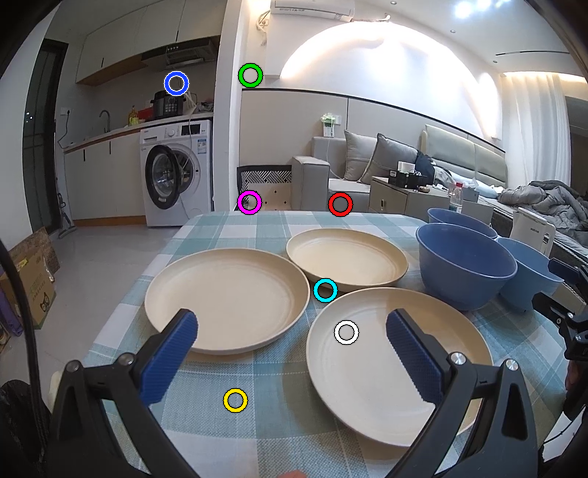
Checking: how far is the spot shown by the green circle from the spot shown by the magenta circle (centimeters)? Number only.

133

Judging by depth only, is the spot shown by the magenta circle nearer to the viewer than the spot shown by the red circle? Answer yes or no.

no

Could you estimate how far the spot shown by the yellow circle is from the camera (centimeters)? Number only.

15

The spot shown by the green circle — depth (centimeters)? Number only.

173

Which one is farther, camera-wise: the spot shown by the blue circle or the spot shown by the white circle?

spot shown by the blue circle

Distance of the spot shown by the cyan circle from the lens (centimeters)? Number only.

30

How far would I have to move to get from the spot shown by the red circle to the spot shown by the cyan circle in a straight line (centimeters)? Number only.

129

